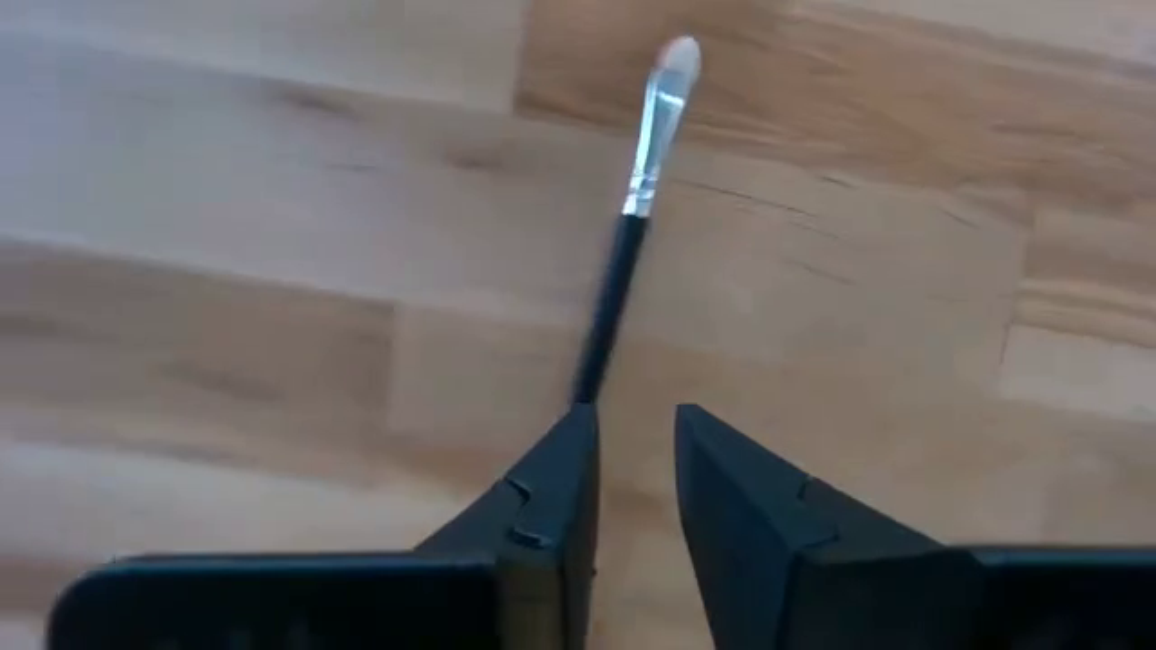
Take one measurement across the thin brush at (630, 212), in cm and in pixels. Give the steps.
Physical size ≈ 8.3 cm
Opposite edges: (572, 399), (685, 37)
Size in the image = √((685 − 572)² + (399 − 37)²) = 379 px
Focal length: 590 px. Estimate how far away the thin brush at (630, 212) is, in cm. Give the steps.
Distance = focal length × physical size / size in the image = 590 × 8.3 / 379 = 12.9 cm
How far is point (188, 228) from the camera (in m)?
0.130
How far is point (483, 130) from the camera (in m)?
0.128
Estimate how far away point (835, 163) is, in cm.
13.0
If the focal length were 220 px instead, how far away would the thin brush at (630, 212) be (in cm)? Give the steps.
Distance = focal length × physical size / size in the image = 220 × 8.3 / 379 = 4.8 cm
